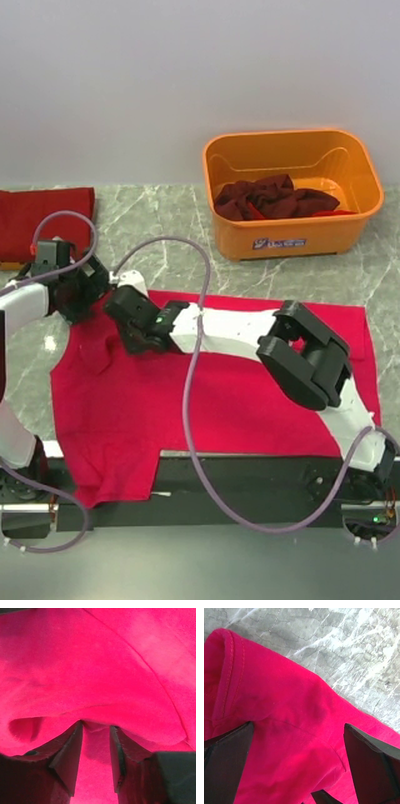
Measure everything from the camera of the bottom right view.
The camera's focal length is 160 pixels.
Please check if the fingers are aligned to the sleeve seen at [226, 677] within 3 cm.
A. Yes B. No
=> B
Tell me how much farther the gripper must advance to line up with the sleeve seen at [226, 677].
=> 0.9 cm
